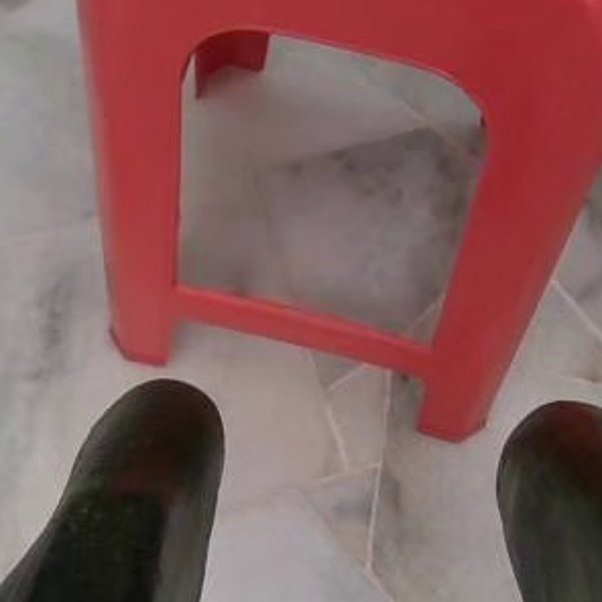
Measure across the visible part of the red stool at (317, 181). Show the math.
Physical size ≈ 29.0 cm
Opposite edges: (98, 181), (590, 181)
Size in pixels = 590 − 98 = 492 px
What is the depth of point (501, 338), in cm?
57.4
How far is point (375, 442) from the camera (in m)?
0.724
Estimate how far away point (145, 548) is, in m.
0.068
